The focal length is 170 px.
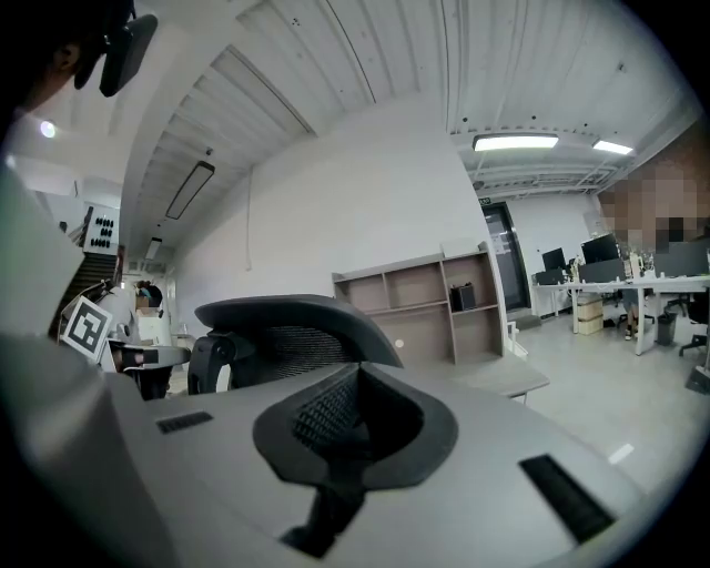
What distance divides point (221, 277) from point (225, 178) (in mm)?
1271

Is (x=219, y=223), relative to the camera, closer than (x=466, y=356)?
No

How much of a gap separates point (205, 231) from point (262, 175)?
52.49 inches

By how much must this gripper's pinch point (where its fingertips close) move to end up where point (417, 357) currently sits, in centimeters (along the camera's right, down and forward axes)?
(35.6, 39.5, 79.4)

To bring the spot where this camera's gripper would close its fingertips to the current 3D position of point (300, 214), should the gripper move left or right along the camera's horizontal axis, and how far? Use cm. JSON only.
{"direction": "left", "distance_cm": 46.2}

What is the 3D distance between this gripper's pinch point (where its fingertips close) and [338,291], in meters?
0.915

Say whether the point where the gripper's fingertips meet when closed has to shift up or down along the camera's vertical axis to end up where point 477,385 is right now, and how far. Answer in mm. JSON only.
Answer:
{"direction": "down", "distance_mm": 373}

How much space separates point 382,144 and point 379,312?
1.225 metres

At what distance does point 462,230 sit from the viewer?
0.866m

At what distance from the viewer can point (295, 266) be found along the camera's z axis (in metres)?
1.254

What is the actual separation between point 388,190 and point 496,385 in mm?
1205

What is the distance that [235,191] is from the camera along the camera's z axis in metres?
1.690

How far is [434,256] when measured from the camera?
0.908 metres

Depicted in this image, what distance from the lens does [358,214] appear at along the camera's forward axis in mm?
1094

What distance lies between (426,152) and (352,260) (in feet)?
3.039

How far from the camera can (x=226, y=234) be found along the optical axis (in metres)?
1.669

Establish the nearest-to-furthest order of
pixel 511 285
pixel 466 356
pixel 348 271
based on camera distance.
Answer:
pixel 466 356, pixel 348 271, pixel 511 285

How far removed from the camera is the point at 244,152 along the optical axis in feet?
4.449

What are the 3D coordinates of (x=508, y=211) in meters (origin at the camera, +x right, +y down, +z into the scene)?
(3.147, -1.461, 2.649)

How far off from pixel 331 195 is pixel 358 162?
336 mm

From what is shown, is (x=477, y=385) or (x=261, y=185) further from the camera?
(x=261, y=185)

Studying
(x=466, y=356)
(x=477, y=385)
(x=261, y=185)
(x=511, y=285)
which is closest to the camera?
(x=477, y=385)

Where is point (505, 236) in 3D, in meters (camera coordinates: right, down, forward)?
(3.022, -0.911, 2.728)

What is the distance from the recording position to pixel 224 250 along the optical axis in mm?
1660

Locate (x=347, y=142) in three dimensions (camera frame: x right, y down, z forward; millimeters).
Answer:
(-84, -1159, 1165)

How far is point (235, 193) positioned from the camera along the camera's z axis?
168.4 centimetres

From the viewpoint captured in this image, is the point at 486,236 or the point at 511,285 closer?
the point at 486,236
